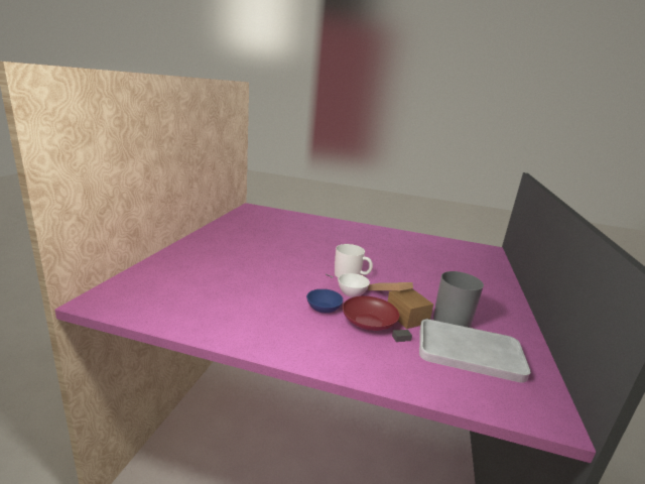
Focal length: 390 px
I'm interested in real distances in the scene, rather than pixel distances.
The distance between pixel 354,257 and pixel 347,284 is 8.9 cm.
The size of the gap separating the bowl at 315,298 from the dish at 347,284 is 4.0 cm.
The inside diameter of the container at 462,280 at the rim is 10.7 cm.
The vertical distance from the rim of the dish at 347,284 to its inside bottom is 3.9 cm.
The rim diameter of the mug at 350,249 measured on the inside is 9.1 cm.
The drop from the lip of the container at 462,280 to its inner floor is 12.2 cm.
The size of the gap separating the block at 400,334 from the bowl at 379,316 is 1.0 cm.
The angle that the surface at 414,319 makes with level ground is 90°.
